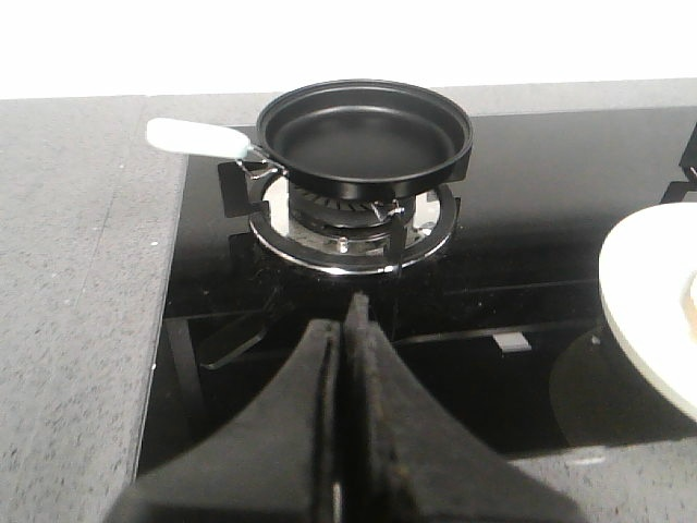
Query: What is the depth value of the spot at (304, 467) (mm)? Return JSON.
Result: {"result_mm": 62}
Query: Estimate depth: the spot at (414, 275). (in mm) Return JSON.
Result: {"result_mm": 404}
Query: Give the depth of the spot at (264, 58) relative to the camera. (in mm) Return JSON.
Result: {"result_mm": 652}
